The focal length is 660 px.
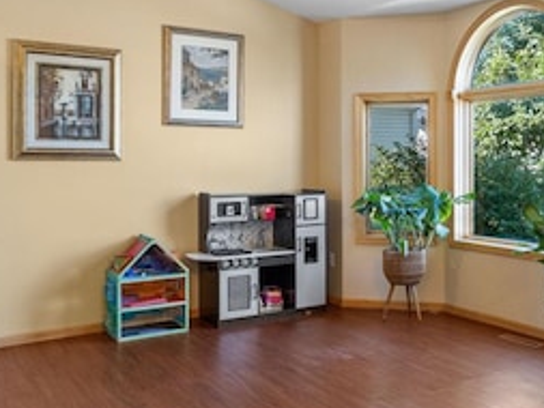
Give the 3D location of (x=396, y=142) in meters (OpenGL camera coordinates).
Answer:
(1.11, 0.54, -5.67)

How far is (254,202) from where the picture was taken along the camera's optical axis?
18.5ft

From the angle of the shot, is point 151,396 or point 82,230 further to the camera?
point 82,230

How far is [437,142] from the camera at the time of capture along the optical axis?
5.43 metres

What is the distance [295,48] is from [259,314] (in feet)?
7.82

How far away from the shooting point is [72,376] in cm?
412

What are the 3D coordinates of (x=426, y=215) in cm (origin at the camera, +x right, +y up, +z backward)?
(125, -9, -514)

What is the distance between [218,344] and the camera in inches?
187

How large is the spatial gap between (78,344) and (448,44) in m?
3.70

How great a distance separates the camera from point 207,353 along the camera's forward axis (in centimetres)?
452

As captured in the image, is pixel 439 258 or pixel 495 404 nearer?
pixel 495 404

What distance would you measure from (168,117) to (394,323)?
2438 mm

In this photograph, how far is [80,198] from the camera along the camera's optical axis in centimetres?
509

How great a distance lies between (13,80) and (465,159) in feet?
11.5

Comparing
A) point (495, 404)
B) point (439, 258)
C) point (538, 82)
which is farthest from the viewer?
point (439, 258)

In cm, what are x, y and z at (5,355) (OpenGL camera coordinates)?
(-174, -100, -466)

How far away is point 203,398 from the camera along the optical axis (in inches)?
144

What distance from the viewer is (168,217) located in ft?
17.8

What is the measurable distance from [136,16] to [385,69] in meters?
2.08

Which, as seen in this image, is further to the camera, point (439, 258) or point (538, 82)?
point (439, 258)

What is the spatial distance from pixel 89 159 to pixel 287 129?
174 cm

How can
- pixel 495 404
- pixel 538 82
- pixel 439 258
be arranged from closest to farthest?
pixel 495 404 < pixel 538 82 < pixel 439 258

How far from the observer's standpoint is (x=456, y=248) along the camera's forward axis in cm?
535
